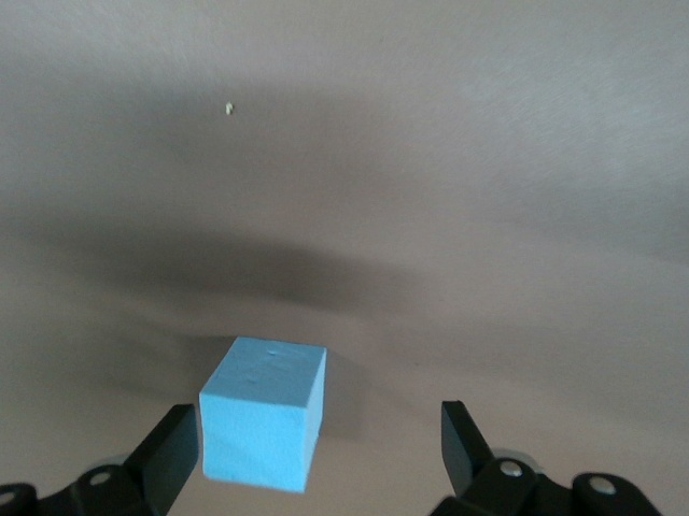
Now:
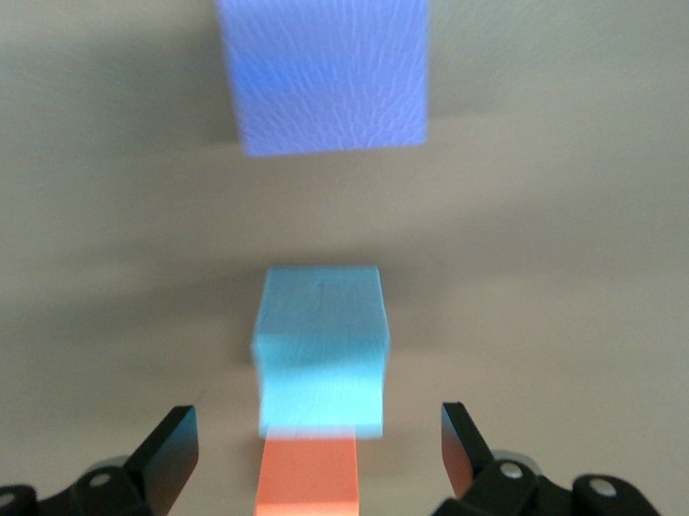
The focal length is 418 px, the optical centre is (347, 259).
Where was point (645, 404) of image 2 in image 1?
out of view
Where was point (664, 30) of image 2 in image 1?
out of view
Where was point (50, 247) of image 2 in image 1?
[533, 311]
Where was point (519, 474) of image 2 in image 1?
on the gripper
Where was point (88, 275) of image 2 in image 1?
[544, 344]
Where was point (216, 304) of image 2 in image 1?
[629, 405]
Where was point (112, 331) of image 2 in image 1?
[517, 395]
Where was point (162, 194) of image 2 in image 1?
[666, 304]
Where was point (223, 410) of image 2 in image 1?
hidden
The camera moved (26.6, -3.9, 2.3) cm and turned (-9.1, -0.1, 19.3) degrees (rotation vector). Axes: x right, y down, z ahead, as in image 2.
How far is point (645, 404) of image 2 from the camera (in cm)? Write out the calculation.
Match in image 1: out of view, so can't triangulate
Estimated depth ≈ 29.4 cm
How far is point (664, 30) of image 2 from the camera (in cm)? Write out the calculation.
Match in image 1: out of view, so can't triangulate
Estimated depth ≈ 17.8 cm
